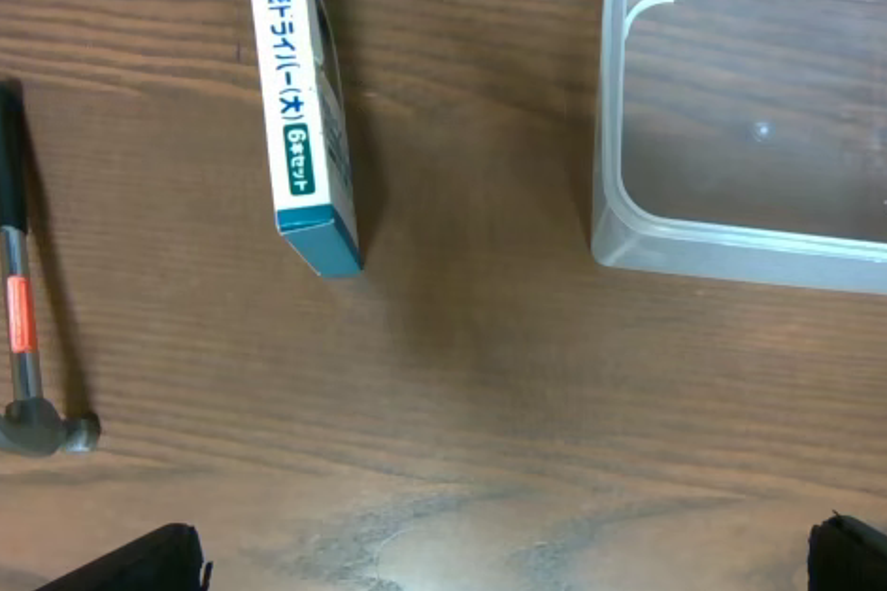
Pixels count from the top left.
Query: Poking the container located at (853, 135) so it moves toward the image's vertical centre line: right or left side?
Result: Right
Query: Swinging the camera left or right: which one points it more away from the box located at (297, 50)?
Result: Right
